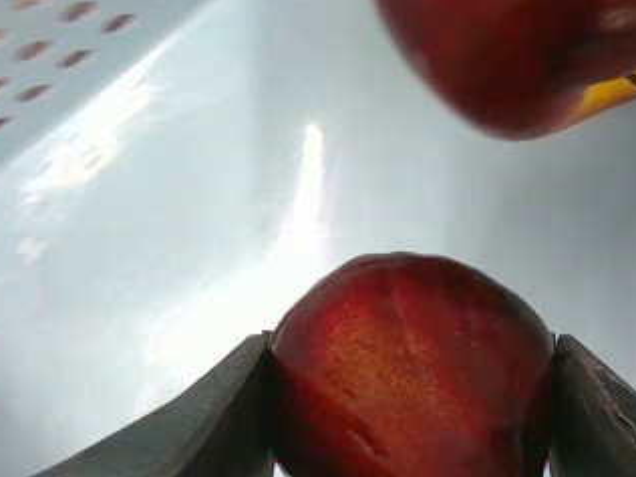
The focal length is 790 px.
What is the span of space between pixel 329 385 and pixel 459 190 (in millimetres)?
98

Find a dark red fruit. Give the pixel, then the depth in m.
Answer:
(413,415), 0.110 m

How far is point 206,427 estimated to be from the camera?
0.329 ft

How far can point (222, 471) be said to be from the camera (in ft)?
0.340

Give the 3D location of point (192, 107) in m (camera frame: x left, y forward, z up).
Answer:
(0.034, 0.222, 0.036)

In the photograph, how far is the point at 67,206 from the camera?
0.239 m

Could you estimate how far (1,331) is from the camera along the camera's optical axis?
9.91 inches

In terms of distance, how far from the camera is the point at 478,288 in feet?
0.403

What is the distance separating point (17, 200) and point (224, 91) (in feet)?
0.239

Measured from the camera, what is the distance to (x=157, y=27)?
214 mm

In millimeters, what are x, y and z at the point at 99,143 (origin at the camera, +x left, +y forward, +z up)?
(61, 233, 27)

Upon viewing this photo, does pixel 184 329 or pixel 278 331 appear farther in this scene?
pixel 184 329

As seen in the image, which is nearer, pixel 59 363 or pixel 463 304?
pixel 463 304

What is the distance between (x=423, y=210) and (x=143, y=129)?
0.269ft

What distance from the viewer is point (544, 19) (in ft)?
0.423

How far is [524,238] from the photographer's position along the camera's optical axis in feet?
0.653

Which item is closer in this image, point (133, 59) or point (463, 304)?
point (463, 304)

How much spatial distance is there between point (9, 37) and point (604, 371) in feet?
0.473
